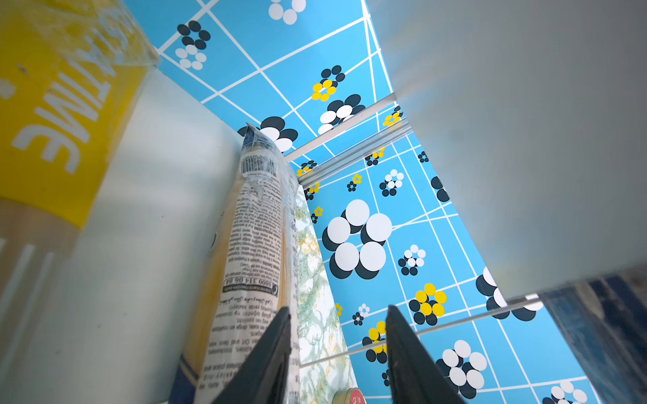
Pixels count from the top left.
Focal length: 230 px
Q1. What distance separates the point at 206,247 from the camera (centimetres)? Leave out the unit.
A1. 15.2

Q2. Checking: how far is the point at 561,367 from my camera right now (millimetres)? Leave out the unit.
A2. 473

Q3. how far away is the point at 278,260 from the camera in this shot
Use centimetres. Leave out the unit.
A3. 15.5

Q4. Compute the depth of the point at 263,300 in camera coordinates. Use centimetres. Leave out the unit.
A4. 13.0

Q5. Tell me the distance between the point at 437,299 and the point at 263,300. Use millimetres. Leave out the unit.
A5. 582

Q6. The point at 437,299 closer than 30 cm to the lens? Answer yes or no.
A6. No

